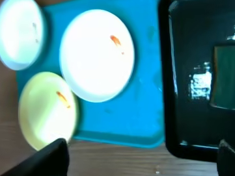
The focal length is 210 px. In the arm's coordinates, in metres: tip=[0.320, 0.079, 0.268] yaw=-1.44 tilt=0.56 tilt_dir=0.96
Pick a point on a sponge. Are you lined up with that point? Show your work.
Sponge: at (233, 77)
Spot straight below the gripper: (213, 86)
Error right in the picture: about 0.029 m
Error up in the picture: about 0.016 m
Picture right, in the arm's axes = (cos(yaw), sin(yaw)) = (cos(-1.44), sin(-1.44)) = (0.130, -0.991)
Picture up, in the arm's axes = (-sin(yaw), cos(yaw)) = (0.991, 0.130)
Move = error right * picture right + error up * picture up = 0.029 * (0.130, -0.991) + 0.016 * (0.991, 0.130) = (0.020, -0.027) m
Goal = tip + move = (0.320, 0.079) + (0.020, -0.027) = (0.340, 0.052) m
Length of the move = sqrt(0.020^2 + (-0.027)^2) = 0.034 m
Lined up (within 0.02 m)? 0.034 >= 0.02, so no
